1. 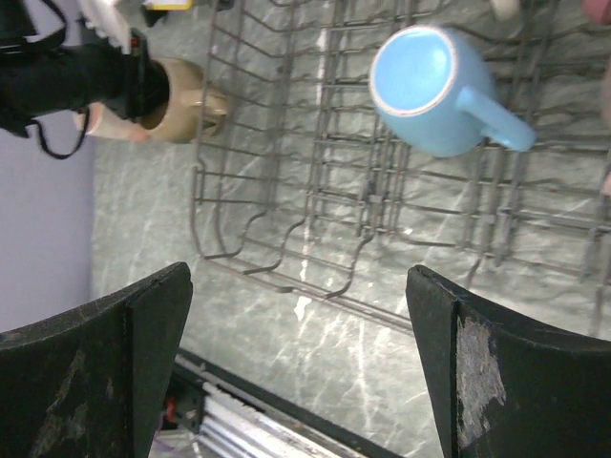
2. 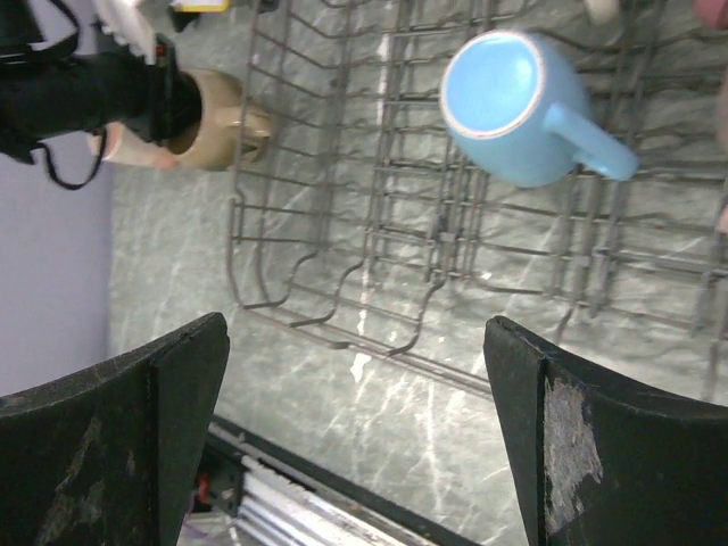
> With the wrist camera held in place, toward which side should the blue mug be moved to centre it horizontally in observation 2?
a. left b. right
a
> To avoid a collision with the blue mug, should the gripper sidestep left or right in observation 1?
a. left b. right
a
